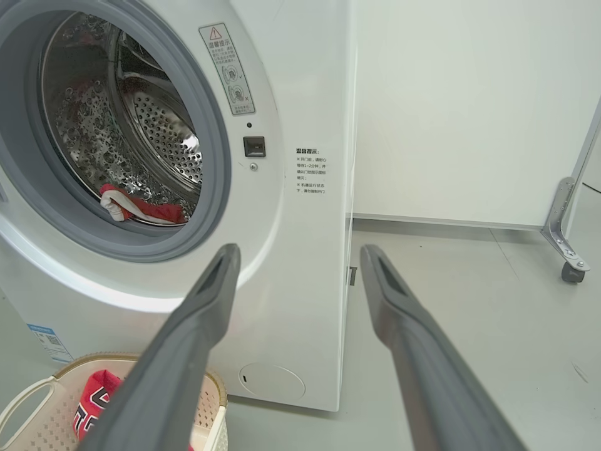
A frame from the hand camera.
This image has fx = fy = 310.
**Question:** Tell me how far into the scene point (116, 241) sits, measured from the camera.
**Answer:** Approximately 41.9 centimeters.

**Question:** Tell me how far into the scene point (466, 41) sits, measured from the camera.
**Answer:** Approximately 73.1 centimeters.

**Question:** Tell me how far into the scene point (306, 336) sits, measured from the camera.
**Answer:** Approximately 42.0 centimeters.

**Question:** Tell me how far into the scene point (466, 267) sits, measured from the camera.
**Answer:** Approximately 89.6 centimeters.

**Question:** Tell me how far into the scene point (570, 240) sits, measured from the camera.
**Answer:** Approximately 100.3 centimeters.

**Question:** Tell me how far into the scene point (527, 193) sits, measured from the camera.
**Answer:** Approximately 87.9 centimeters.

